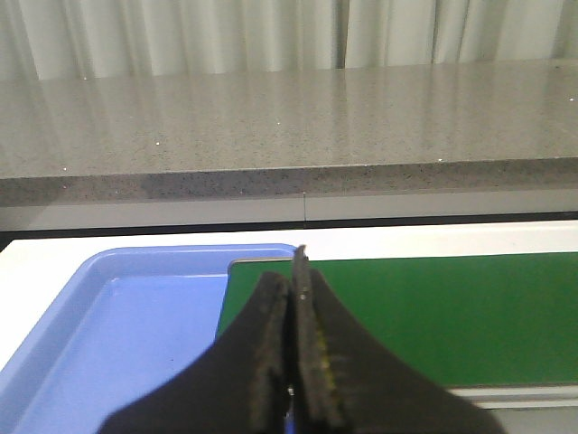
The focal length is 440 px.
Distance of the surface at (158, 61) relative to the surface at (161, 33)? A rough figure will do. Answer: They're about 7 centimetres apart.
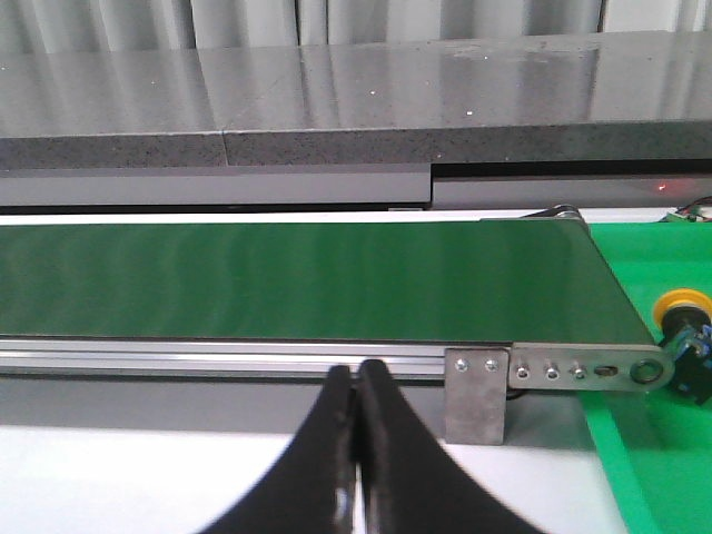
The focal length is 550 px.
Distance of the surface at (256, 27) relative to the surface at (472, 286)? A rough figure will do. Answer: They're about 102 centimetres apart.
